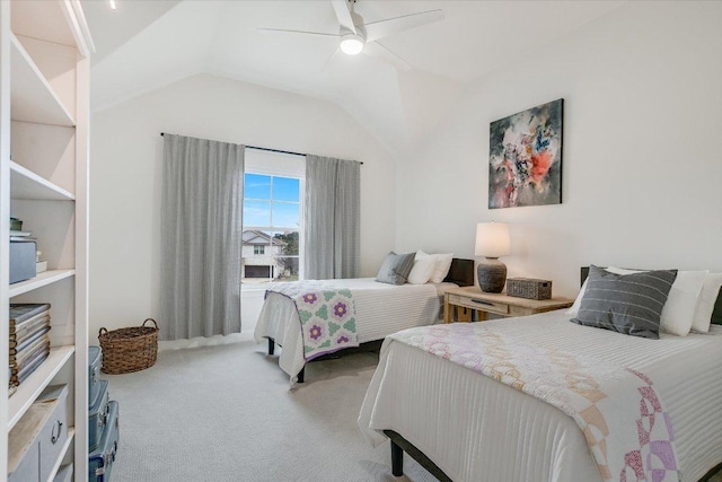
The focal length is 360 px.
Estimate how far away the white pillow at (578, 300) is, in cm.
231.8
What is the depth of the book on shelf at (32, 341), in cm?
107.8
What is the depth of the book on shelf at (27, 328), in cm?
108.8
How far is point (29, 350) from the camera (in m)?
1.077
